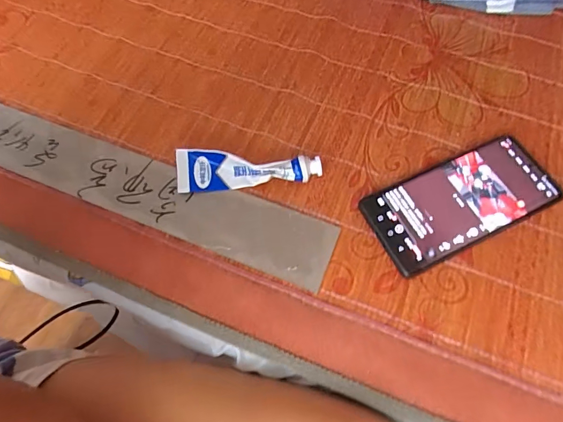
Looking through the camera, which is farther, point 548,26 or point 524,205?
point 548,26

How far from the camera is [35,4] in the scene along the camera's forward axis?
45.0cm

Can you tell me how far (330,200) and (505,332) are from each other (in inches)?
6.62

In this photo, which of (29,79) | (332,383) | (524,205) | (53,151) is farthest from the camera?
(29,79)

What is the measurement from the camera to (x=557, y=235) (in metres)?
0.317

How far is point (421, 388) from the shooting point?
264 millimetres

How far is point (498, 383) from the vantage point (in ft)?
0.871

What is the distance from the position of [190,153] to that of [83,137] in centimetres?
11.8

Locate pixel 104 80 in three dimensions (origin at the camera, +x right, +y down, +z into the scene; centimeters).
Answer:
(-18.6, -13.8, 39.9)

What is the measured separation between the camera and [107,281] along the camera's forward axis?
302 millimetres

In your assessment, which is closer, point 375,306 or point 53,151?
point 375,306

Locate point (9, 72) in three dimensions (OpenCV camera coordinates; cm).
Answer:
(-29.1, -14.9, 40.8)

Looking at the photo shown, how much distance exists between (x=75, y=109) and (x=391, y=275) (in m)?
0.345

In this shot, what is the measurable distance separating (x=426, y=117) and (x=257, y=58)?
0.188 meters

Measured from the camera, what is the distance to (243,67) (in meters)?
0.406

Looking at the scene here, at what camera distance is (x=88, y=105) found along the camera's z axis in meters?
0.387

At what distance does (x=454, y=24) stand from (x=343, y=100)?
0.173 metres

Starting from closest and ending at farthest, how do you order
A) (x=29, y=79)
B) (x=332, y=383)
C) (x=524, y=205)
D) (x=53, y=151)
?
(x=332, y=383)
(x=524, y=205)
(x=53, y=151)
(x=29, y=79)

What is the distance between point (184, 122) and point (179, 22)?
148 millimetres

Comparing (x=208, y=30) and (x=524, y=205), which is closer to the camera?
(x=524, y=205)

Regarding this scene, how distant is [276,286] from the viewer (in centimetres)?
30.0

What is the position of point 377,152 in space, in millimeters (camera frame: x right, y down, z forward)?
(91, -55, 354)

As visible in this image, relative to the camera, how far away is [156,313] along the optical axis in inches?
11.71
